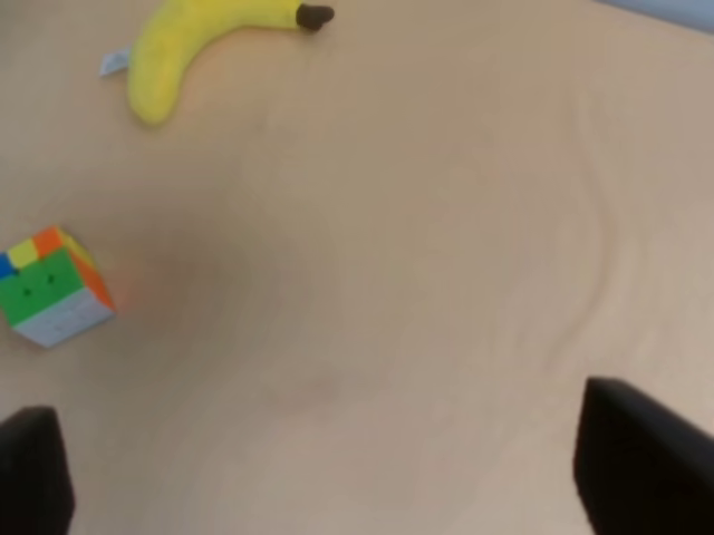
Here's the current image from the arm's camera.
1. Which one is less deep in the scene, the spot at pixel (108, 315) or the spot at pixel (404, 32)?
Going with the spot at pixel (108, 315).
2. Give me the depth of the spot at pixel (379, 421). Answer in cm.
Looks like 47.2 cm.
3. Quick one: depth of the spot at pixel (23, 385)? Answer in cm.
I'd say 48.7 cm.
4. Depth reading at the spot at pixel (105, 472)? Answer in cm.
Maybe 46.6 cm.
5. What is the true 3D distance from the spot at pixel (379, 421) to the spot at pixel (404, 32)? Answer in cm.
Somewhere around 32.4 cm.
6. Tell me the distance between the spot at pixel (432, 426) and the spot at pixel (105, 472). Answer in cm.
Just about 22.3 cm.
